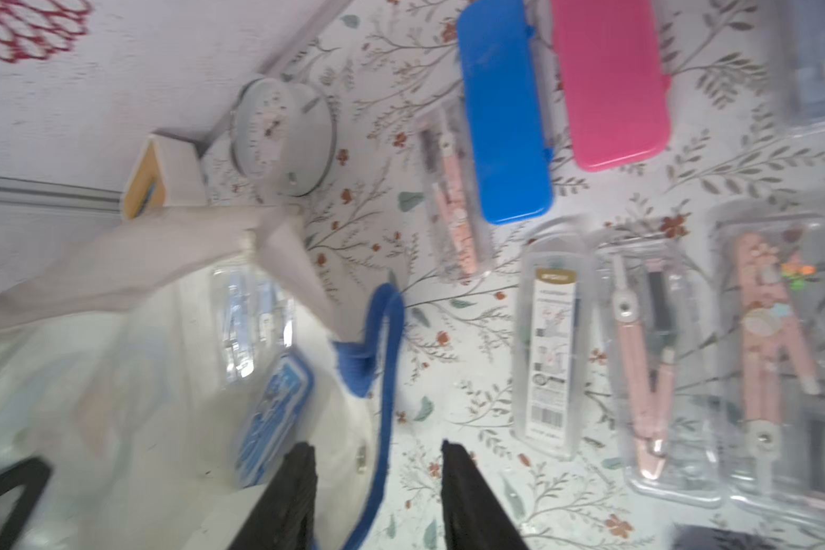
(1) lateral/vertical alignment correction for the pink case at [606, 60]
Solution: right: 142 millimetres, up: 97 millimetres
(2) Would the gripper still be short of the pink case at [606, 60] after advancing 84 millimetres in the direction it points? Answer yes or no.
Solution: yes
